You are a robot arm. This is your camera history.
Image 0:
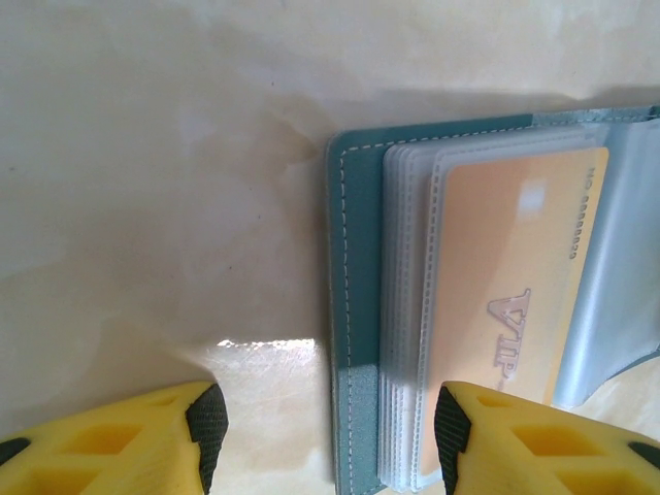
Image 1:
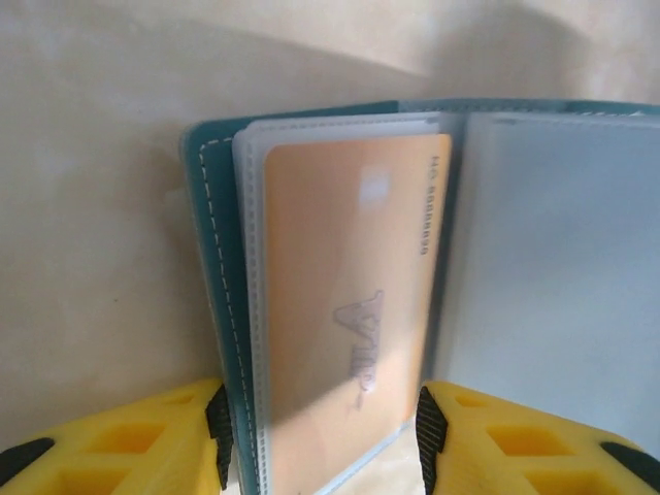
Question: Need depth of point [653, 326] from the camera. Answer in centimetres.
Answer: 9.8

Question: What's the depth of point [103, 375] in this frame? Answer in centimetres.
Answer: 8.4

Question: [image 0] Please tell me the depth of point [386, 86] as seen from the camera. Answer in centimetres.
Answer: 8.5

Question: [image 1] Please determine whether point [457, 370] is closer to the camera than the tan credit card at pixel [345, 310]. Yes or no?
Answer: No

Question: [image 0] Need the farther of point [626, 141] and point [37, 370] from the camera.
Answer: point [626, 141]

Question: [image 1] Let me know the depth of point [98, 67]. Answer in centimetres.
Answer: 6.8

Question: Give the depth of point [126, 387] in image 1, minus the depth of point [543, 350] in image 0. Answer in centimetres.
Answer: -3.0

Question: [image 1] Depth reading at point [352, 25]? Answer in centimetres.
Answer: 9.0

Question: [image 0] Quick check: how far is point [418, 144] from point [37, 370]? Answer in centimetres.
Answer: 8.6

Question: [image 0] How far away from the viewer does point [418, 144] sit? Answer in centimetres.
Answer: 8.5

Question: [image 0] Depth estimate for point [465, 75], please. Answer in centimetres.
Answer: 9.3

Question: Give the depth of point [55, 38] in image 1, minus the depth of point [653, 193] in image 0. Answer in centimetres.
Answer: -6.3

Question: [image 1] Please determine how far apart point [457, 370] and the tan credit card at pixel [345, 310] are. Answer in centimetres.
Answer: 5.1

